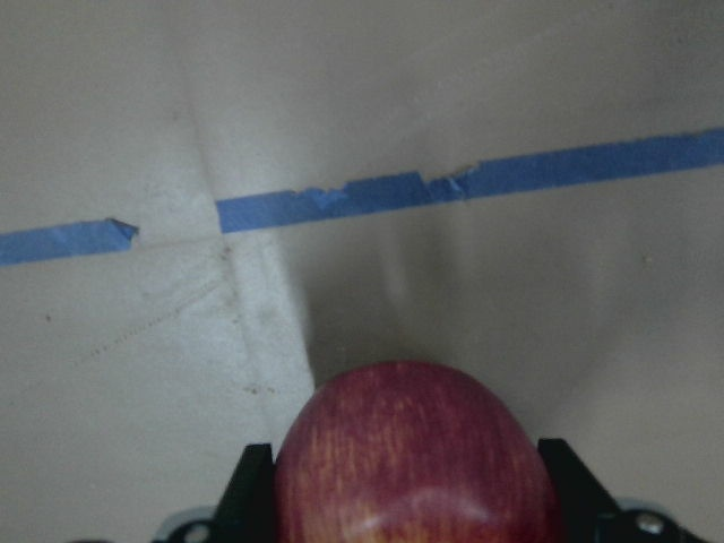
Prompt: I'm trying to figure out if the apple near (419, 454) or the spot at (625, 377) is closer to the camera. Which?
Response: apple near (419, 454)

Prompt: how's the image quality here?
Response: dim and a bit soft or blurry

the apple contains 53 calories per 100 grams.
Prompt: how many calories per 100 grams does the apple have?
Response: 53 calories

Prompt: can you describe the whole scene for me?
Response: a shiny red apple with some yellowish streaks sits at the bottom of the view, between the dark fingers of a gripper. behind it is a plain, scuffed beige-grey surface with a strip of blue tape running across it. the tape has a gap on the left and some torn edges.

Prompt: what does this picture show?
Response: a red apple between dark gripper fingers over a beige-grey surface with torn blue tape on it.

